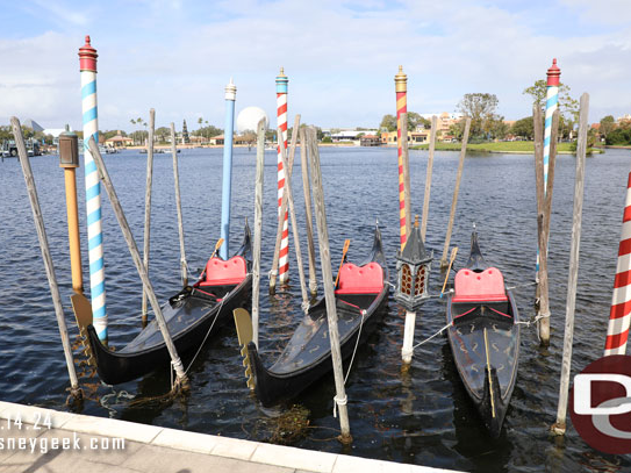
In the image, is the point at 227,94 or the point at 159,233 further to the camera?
the point at 159,233

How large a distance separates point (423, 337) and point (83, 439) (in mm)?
7893

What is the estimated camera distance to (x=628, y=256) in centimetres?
584

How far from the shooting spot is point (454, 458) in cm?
701

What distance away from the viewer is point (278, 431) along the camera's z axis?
25.0ft

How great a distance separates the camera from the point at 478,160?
7208 cm

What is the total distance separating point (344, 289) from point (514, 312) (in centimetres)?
388

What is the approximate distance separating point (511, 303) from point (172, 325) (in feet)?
24.0

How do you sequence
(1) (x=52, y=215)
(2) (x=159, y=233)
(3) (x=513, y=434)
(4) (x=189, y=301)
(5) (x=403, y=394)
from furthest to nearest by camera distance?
(1) (x=52, y=215), (2) (x=159, y=233), (4) (x=189, y=301), (5) (x=403, y=394), (3) (x=513, y=434)

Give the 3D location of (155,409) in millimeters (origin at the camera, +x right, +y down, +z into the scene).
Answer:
(-2869, 3101, 8315)

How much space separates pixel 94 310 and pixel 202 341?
2.36 m

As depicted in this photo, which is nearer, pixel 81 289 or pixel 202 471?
pixel 202 471

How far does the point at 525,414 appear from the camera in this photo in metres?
8.03

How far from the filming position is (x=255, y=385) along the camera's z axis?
25.0ft

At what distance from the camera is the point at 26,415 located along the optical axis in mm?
6324

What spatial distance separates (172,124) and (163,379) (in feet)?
24.3

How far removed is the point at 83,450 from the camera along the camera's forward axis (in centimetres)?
573

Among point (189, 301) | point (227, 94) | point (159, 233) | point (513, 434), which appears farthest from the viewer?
point (159, 233)

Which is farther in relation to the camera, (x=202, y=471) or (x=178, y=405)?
(x=178, y=405)

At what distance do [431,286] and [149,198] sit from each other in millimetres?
9228

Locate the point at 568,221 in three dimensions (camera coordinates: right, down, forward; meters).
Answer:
(13.76, -0.82, 24.82)

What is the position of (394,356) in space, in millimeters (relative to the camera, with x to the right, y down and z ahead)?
(1799, 2718, 10456)

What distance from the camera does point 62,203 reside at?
33.5 m
